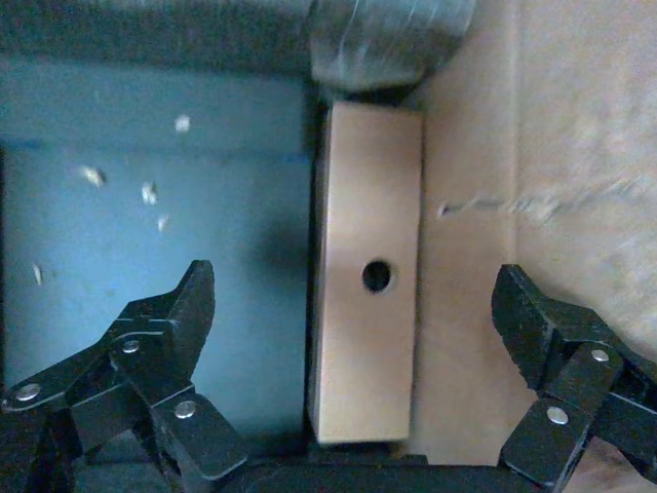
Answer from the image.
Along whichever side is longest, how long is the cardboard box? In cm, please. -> 16.2
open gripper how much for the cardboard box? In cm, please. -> 4.7
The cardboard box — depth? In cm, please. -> 21.7
